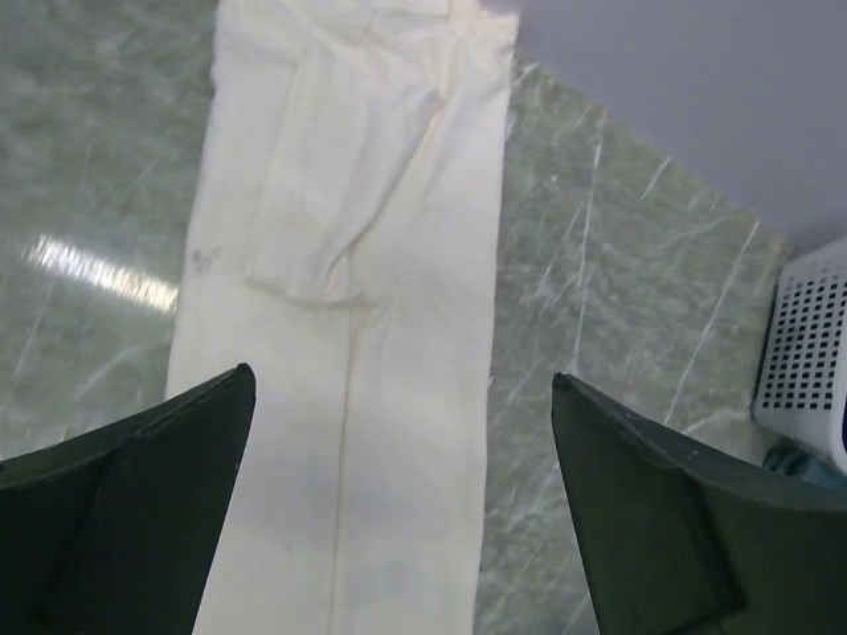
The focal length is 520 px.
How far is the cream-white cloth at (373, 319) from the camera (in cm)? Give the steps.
Real size ≈ 23.8 cm
Endpoints: (178, 306), (491, 327)
Apparent size = √((491 - 178)² + (327 - 306)²) = 314 px
Depth = focal length × real size / apparent size = 520 × 23.8 / 314 = 39.4 cm
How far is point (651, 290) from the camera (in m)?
0.517
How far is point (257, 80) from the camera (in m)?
0.370
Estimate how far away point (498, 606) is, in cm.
43.0
